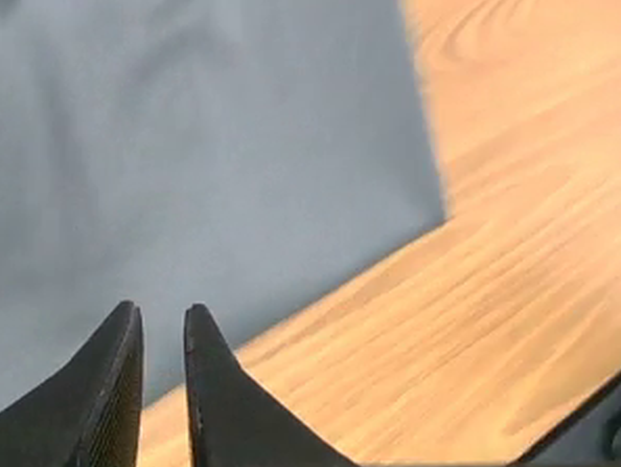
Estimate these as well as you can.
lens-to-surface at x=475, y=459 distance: 375 millimeters
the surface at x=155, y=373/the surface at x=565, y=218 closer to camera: The surface at x=155, y=373
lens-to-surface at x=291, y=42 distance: 283 millimeters
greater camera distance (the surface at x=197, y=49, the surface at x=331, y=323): The surface at x=331, y=323
